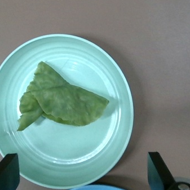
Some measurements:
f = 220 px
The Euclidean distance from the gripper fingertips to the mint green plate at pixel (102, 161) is 11.9 cm.
